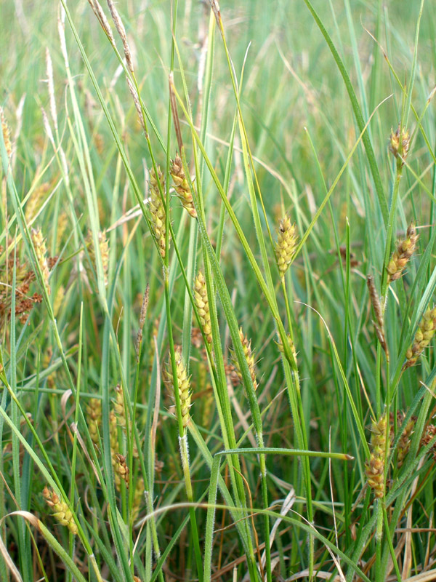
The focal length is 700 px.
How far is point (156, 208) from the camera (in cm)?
20.8
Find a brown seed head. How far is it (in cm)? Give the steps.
Position in the image: (59, 510)
Endpoints: (44, 487), (76, 532)
Apparent span = √((76 − 44)² + (532 − 487)²) = 55 px
Physical span ≈ 1.7 cm
Depth = focal length × physical span ÷ apparent span = 700 × 1.7 ÷ 55 = 21.6 cm
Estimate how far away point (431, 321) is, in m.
0.22
